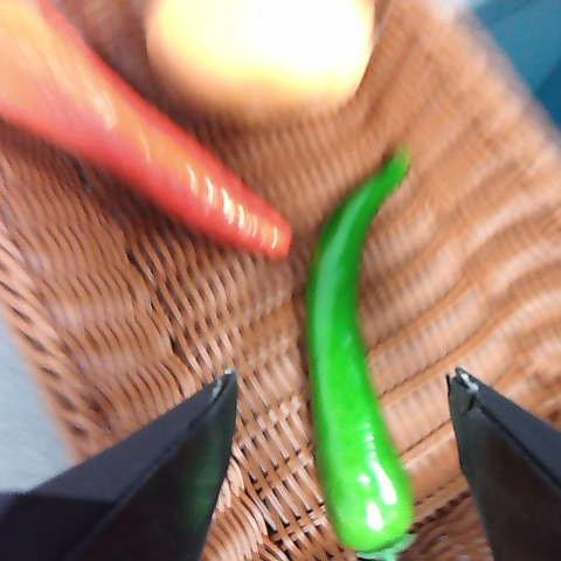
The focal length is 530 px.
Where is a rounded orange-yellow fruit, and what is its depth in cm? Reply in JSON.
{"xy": [261, 48], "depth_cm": 20.4}
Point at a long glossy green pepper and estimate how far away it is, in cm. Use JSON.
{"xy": [348, 387], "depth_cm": 20.1}
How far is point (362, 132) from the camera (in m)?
0.254
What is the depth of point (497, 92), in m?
0.208
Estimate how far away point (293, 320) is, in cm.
23.2
